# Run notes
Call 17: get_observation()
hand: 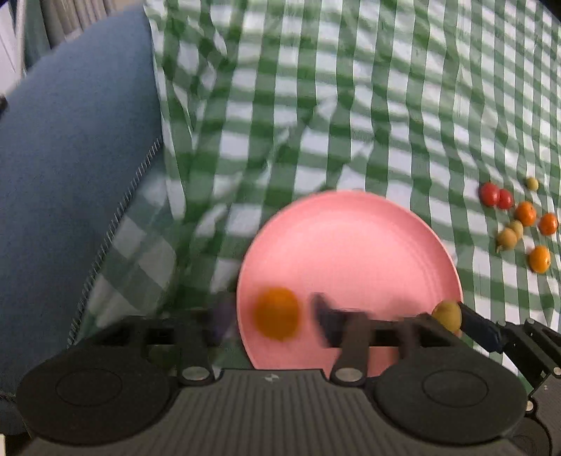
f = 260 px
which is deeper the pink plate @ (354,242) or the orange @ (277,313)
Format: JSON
{"answer": "pink plate"}
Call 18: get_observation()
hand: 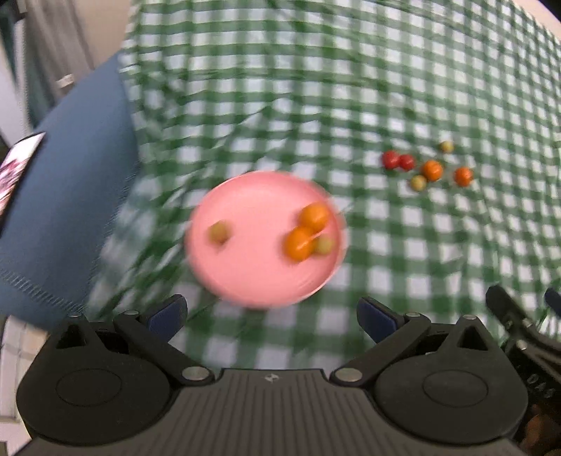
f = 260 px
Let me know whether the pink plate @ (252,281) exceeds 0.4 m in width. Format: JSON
{"answer": false}
